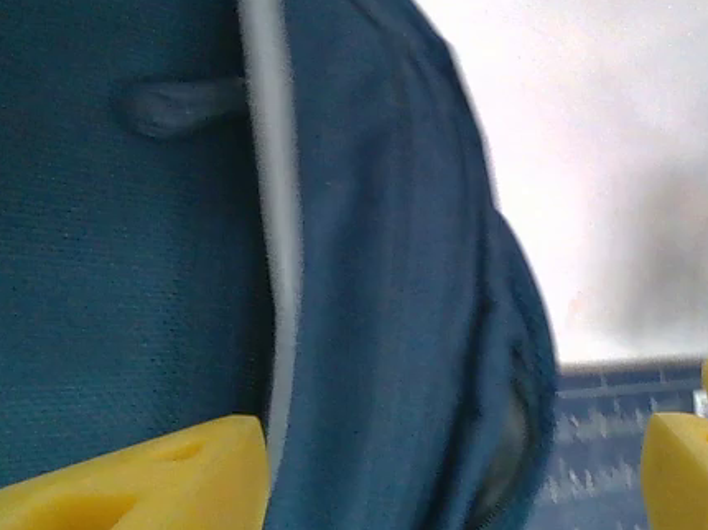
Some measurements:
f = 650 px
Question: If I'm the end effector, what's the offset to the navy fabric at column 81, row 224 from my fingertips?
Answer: 8.7 cm left, 0.3 cm up and 6.5 cm forward.

